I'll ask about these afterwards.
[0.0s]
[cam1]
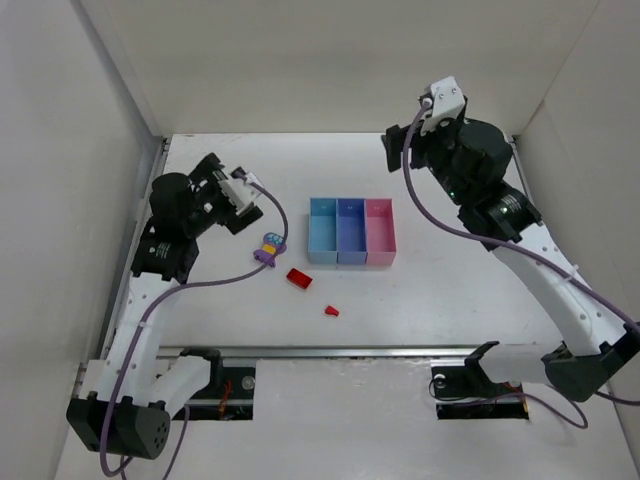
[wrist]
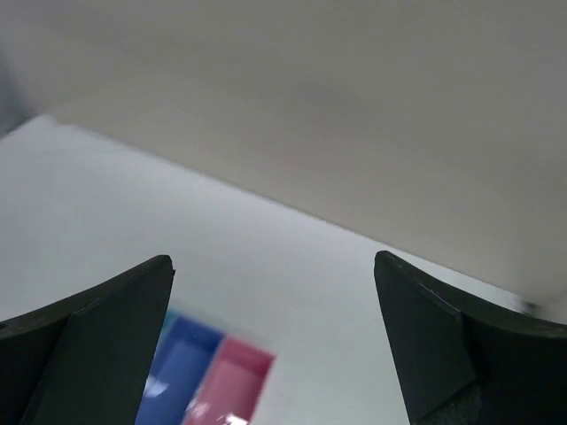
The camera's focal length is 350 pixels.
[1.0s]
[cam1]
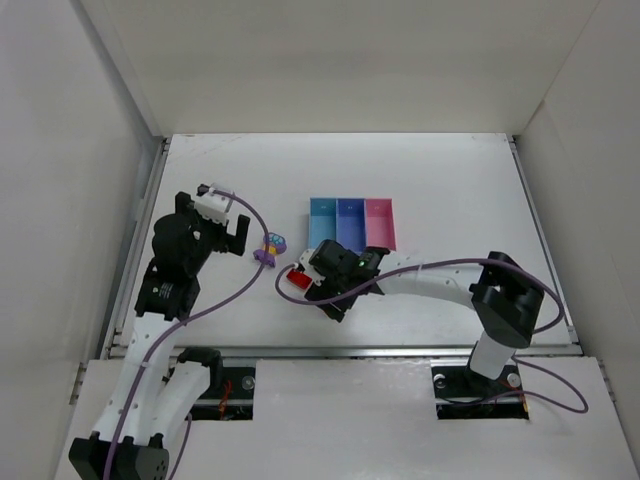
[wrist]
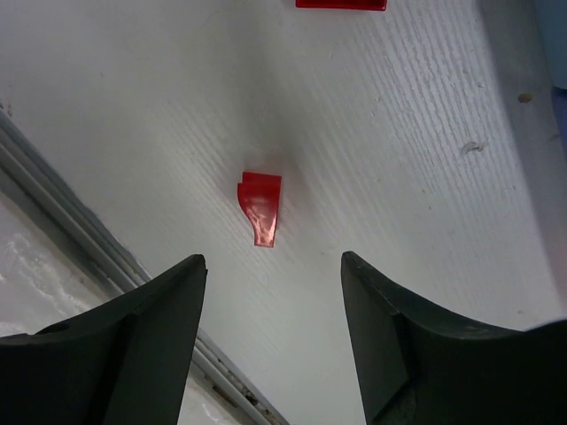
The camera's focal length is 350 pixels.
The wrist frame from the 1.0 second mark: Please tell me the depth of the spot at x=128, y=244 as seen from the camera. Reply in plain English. Close to 7.6 in.
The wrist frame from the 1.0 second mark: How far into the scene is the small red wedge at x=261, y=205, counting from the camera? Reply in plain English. Looks like 6.4 in.
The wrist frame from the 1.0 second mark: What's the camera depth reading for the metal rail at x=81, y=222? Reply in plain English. Close to 7.4 in.
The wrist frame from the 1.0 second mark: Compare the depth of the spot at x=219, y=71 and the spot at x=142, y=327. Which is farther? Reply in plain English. My answer is the spot at x=219, y=71.
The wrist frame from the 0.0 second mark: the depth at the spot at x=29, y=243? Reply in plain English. Roughly 22.7 in from the viewpoint.
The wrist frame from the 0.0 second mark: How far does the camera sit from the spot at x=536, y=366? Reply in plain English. Approximately 2.1 in.
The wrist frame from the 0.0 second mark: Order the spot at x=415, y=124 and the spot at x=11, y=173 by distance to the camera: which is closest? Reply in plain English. Looks like the spot at x=415, y=124.
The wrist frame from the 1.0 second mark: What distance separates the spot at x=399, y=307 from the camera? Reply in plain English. Approximately 3.4 in.
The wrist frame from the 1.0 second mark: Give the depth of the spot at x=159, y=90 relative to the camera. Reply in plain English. I'd say 6.0 in.
